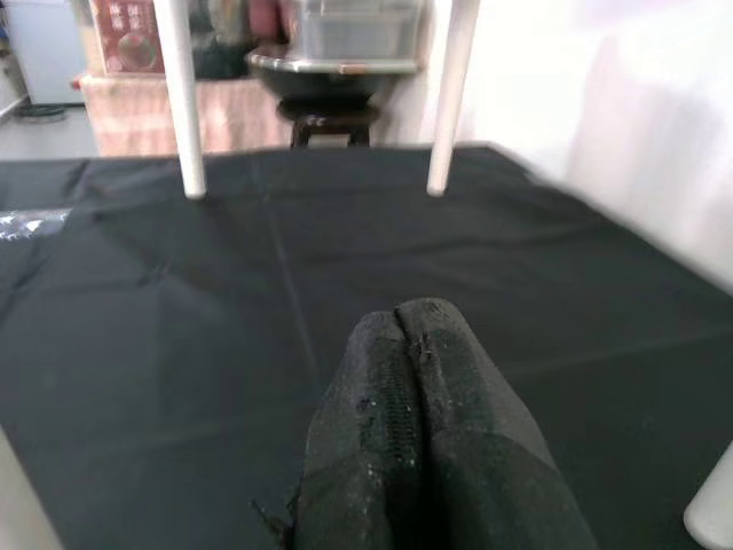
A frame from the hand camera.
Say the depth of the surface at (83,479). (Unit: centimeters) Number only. 26.5
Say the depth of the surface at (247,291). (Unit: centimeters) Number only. 42.6
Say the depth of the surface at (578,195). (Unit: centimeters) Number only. 75.0
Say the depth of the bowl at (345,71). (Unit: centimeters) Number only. 104.6
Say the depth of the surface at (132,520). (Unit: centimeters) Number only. 24.8
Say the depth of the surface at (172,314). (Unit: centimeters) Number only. 39.0
